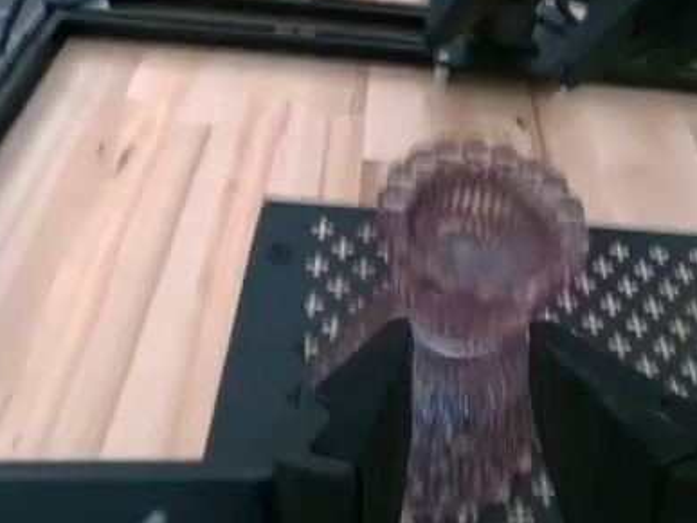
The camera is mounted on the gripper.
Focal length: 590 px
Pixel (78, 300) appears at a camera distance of 14 inches.
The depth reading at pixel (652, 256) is 8 inches.
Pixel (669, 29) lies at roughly 8 inches from the camera.
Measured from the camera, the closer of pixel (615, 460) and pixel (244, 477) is pixel (244, 477).
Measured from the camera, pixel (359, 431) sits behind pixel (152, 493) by 1 inch.
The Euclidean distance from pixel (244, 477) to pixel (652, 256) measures 9 inches.
